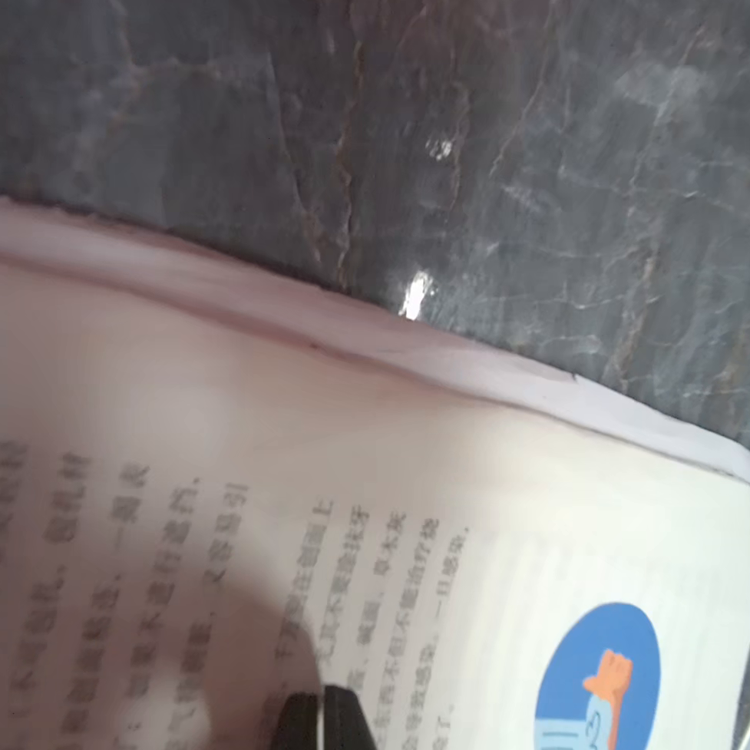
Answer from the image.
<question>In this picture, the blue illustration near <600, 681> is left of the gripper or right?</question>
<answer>Right</answer>
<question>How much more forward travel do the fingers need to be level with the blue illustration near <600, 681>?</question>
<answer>0.026 metres</answer>
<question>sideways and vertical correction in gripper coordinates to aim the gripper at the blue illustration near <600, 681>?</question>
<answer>0.070 metres right / 0.025 metres down</answer>
